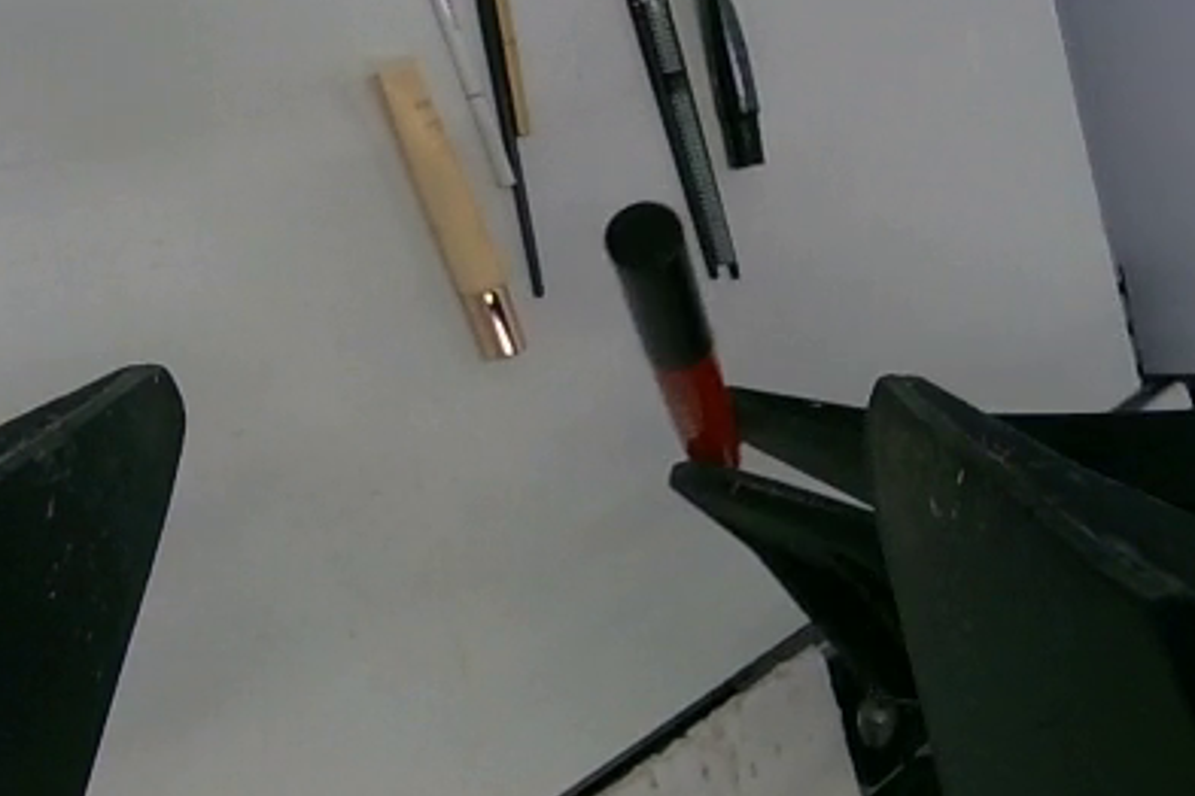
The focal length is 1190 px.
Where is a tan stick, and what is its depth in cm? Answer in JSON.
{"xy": [439, 211], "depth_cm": 47.0}
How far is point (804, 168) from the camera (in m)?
0.606
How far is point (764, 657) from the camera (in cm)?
57.1
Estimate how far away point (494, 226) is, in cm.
49.4
